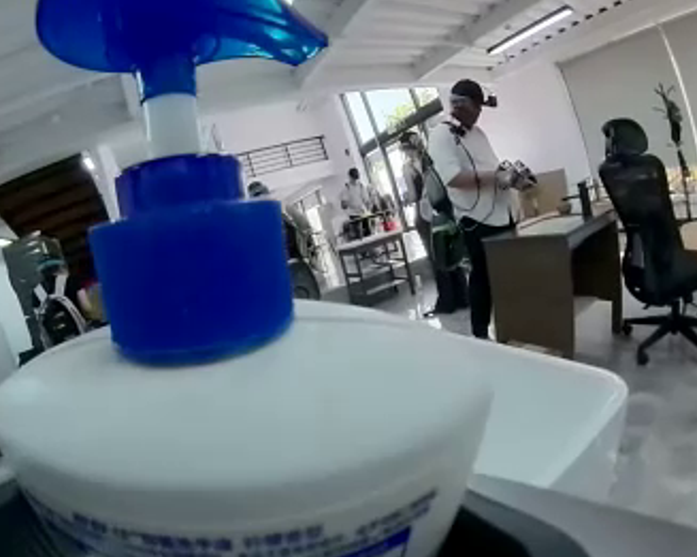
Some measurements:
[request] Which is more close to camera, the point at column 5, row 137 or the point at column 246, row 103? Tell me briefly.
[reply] The point at column 5, row 137.
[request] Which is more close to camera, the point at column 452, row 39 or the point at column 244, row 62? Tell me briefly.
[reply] The point at column 244, row 62.
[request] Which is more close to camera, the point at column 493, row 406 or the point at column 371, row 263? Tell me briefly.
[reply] The point at column 493, row 406.
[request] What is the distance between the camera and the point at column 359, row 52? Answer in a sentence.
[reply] It's about 346 cm away.
